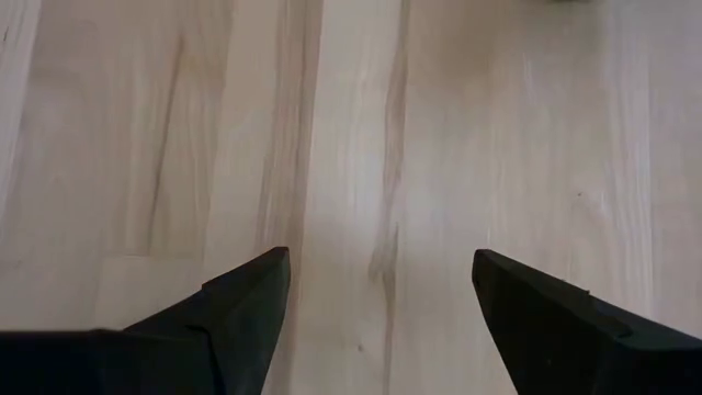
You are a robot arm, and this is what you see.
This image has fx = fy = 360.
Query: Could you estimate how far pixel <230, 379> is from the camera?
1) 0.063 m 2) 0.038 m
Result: 1) 0.063 m
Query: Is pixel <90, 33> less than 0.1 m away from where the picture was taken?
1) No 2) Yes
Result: 1) No
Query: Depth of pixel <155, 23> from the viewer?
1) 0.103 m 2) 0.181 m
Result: 2) 0.181 m
